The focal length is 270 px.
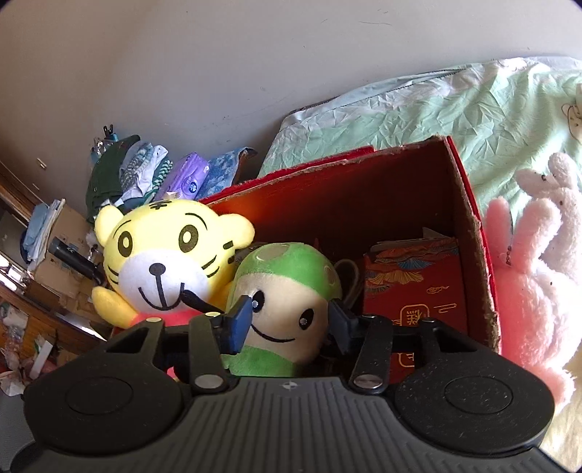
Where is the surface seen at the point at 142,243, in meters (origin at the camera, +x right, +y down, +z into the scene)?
(-0.116, 0.005, 0.191)

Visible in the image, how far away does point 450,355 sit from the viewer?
0.061 meters

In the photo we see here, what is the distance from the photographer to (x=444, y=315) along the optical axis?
0.544ft

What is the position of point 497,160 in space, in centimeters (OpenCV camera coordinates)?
(24.9, -9.3, 25.0)

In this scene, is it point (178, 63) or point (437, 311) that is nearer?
point (437, 311)

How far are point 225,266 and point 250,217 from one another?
0.178ft

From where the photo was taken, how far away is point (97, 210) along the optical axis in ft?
1.948

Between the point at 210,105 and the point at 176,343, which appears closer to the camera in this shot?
the point at 176,343

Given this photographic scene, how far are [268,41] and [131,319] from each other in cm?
53.4

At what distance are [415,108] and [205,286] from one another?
0.392 metres

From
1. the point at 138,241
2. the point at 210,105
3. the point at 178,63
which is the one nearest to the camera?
the point at 138,241

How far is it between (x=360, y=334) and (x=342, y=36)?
521 millimetres

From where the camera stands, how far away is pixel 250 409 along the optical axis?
0.159ft

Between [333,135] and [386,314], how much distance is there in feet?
1.086

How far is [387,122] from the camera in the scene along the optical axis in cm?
38.3

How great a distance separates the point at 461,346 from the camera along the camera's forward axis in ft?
0.218

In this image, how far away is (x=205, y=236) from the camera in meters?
0.210

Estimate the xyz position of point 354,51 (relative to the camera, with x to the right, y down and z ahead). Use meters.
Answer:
(0.121, -0.356, 0.425)

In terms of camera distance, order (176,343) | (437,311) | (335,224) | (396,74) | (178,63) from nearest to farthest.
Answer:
(176,343) < (437,311) < (335,224) < (396,74) < (178,63)

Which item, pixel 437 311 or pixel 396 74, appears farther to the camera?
pixel 396 74

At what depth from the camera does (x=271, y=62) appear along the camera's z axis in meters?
0.487

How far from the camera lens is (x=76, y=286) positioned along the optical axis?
2.907 feet

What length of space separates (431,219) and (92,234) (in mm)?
993
